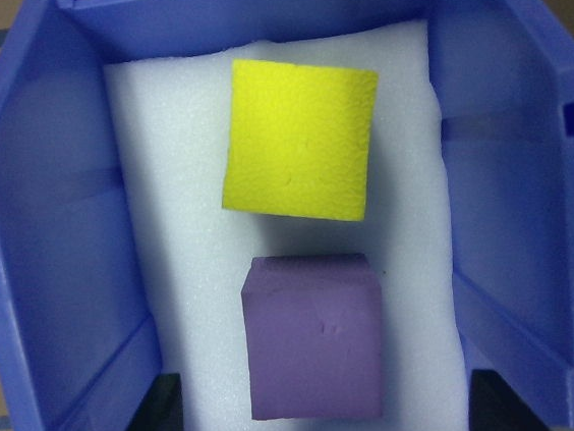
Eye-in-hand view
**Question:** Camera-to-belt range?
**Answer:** I can't find the belt in this picture.

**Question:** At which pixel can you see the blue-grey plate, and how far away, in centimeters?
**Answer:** I'd need a view that shows the blue-grey plate, and this one doesn't.

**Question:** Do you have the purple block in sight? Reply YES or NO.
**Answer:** YES

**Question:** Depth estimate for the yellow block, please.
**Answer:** Close to 18.9 cm.

